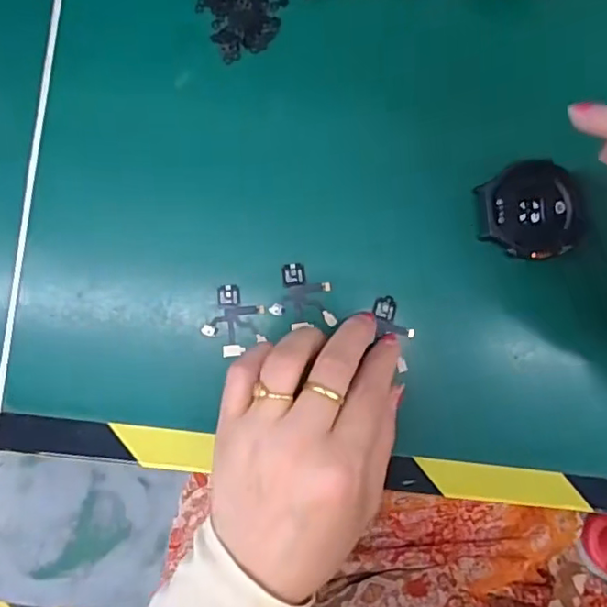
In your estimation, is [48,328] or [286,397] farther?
[48,328]

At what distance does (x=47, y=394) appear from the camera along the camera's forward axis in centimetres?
28.3

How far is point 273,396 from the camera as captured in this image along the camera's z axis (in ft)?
0.806

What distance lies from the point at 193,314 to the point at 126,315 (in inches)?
1.35

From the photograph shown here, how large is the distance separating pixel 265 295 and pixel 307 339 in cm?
4.2

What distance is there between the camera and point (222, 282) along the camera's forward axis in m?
0.290

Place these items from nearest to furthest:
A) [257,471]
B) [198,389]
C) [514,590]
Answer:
[257,471], [198,389], [514,590]

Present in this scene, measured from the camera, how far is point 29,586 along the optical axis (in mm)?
1013

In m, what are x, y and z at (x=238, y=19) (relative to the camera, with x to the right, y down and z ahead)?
(-0.034, -0.148, 0.301)

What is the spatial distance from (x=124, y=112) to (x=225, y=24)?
2.77 inches

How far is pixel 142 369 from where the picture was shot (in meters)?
0.287

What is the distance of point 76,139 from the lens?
11.44 inches

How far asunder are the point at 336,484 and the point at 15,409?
16.3 centimetres

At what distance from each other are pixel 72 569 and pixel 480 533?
0.848m

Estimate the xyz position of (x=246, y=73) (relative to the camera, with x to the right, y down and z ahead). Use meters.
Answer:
(-0.030, -0.120, 0.299)

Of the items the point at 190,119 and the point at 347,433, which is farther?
the point at 190,119

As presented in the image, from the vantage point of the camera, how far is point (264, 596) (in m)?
0.245

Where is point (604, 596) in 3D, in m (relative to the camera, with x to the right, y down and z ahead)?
(0.213, 0.208, 0.407)

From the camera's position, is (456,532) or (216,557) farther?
(456,532)

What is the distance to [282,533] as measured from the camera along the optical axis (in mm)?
242

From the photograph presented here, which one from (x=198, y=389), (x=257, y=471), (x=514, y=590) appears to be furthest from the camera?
(x=514, y=590)

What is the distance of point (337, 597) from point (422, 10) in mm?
381

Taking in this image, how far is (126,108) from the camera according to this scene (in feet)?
0.966
